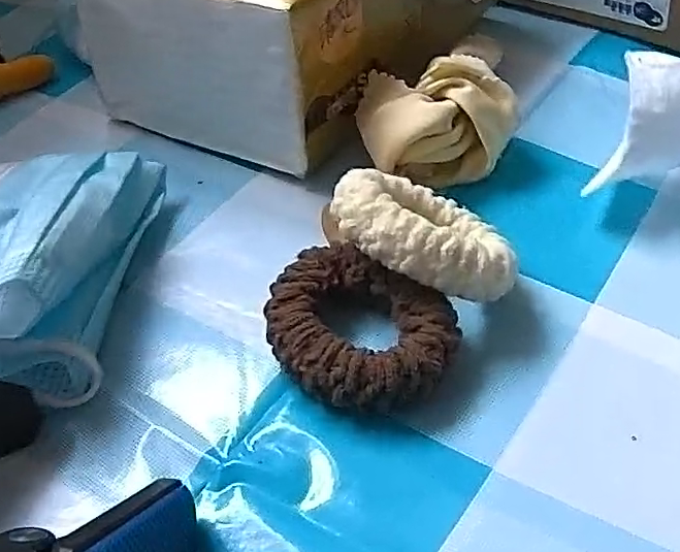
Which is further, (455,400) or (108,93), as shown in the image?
(108,93)

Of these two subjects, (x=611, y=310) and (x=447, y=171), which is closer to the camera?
(x=611, y=310)

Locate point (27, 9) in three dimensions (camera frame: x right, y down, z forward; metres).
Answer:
(-0.167, -0.139, 0.365)

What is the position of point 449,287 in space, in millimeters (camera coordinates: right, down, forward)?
(25, 3, 174)

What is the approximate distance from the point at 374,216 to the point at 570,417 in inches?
2.50

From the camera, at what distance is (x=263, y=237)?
0.715 feet

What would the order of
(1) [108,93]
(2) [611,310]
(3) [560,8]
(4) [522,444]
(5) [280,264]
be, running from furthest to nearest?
(3) [560,8], (1) [108,93], (5) [280,264], (2) [611,310], (4) [522,444]

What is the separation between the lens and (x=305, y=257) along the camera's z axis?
18.8 cm

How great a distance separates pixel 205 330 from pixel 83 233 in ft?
0.131

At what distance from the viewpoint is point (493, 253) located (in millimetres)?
176

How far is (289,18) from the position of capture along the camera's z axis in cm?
19.6

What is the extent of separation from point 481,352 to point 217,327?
0.067m

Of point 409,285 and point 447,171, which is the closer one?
point 409,285

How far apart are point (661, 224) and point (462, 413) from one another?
0.090m

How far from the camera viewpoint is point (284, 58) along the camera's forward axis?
0.671 ft

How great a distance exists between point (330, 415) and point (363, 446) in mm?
11

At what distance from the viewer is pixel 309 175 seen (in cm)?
23.3

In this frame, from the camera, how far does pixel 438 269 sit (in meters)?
0.171

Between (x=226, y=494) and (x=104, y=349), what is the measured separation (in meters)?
0.056

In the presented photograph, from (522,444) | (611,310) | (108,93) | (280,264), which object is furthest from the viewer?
(108,93)

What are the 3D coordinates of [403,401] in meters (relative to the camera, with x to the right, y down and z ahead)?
(0.014, 0.029, 0.173)

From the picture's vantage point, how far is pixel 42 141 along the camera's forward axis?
0.882 ft

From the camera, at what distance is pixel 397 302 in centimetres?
17.9
